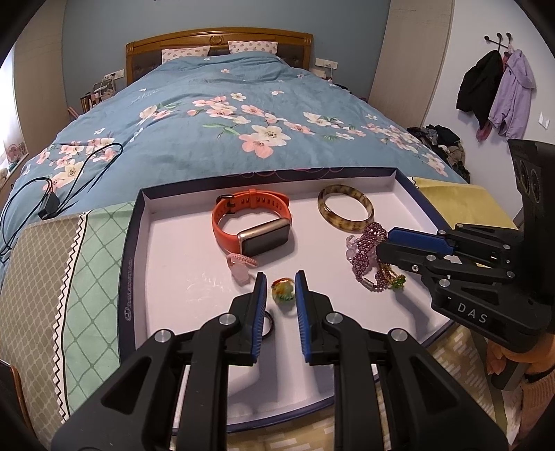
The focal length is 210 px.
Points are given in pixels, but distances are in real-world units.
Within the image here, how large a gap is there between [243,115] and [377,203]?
45.0 centimetres

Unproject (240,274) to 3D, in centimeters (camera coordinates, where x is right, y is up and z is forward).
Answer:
(-2.8, -3.8, 15.1)

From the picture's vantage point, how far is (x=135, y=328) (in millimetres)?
101

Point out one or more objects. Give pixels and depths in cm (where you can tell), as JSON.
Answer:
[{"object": "small green-and-orange glass charm", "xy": [283, 290]}, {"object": "shallow navy-rimmed tray", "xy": [133, 243], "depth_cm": 13.6}]

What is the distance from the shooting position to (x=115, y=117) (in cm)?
60.7

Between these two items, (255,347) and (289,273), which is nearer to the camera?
(255,347)

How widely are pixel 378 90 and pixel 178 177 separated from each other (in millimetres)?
2563

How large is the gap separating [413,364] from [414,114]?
89.08 inches

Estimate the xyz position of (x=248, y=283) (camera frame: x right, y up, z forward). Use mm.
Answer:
(-23, -44, 153)

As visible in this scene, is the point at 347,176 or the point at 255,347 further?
the point at 347,176

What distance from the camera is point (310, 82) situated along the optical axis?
1189 mm

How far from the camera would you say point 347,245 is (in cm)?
18.6

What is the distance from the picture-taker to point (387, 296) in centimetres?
15.7

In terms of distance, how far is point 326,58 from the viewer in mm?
1743

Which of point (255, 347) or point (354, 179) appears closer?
point (255, 347)

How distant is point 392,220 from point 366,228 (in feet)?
0.17

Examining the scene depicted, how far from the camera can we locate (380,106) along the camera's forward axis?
2.01 metres

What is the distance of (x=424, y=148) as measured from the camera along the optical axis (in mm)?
697
